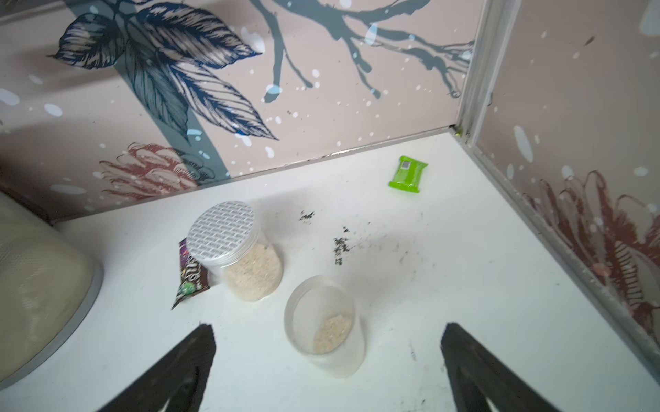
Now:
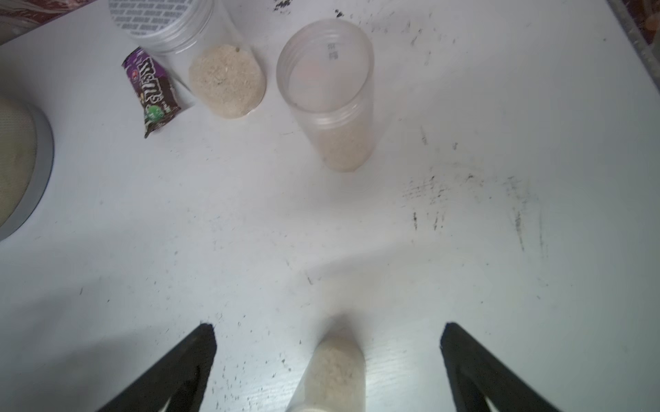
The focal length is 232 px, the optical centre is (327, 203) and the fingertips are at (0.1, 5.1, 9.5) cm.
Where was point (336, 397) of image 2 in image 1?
out of view
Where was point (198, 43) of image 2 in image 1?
[238, 262]
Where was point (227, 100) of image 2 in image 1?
[249, 288]
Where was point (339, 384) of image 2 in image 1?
out of view
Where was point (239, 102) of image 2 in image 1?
[258, 291]
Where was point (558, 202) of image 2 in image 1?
out of view
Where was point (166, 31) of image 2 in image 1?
[219, 258]
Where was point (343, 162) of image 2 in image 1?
[336, 372]
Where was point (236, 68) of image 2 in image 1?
[261, 262]
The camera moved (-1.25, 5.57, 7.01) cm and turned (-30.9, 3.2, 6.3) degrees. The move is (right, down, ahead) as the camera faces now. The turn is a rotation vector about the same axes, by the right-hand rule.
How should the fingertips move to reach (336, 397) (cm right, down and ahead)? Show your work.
Same point in image 1: out of view, so can't triangulate
Depth by eye ≈ 15.1 cm
Right of the camera ≈ 0.6 cm
Down from the camera ≈ 11.8 cm
From the fingertips = (right, down, depth) − fingertips = (0.6, 11.8, 15.1) − (0.1, 5.1, 9.5) = (0.5, 6.7, 5.6) cm
Between the fingers? no
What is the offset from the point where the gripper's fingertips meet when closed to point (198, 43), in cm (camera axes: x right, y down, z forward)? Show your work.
Same point in image 1: (238, 262)
Lens distortion: small, but non-square pixels can throw off triangulation
Depth by eye ≈ 19.4 cm
Right of the camera ≈ -10.9 cm
Down from the camera ≈ -12.5 cm
From the fingertips = (right, down, depth) − fingertips = (-10.9, -12.5, 19.4) − (0.1, 5.1, 9.5) = (-11.0, -17.6, 9.9) cm
Between the fingers? no
